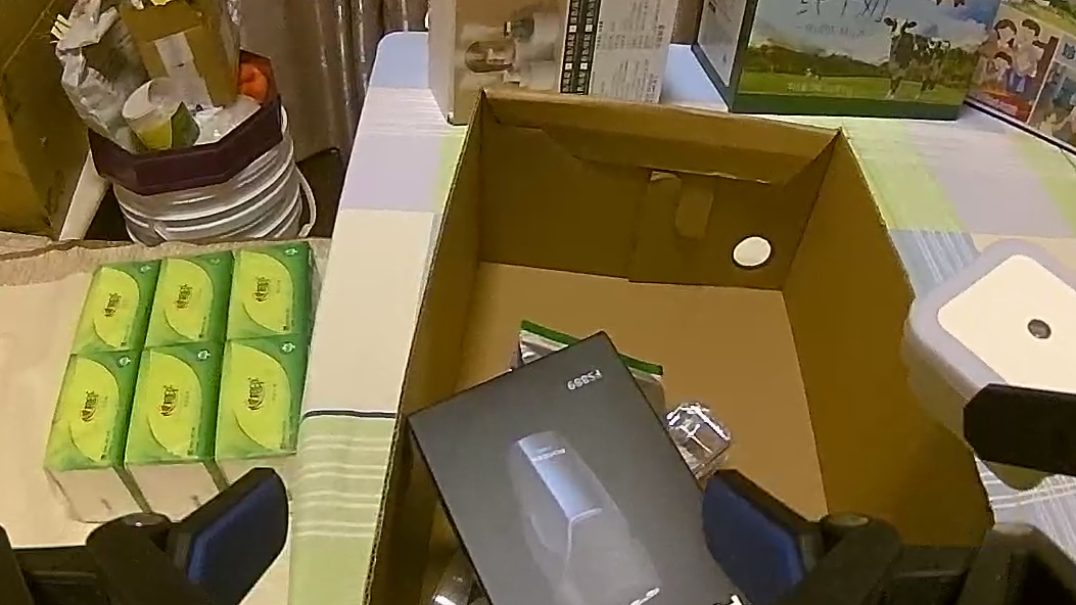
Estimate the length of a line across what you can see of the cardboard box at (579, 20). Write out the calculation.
True size ≈ 19.5 cm
Edges: (429, 22), (674, 19)
Size in pixels = √((674 − 429)² + (22 − 19)²) = 245 px
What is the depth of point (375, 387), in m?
0.422
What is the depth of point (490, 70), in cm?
57.7
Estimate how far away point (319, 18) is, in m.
1.532
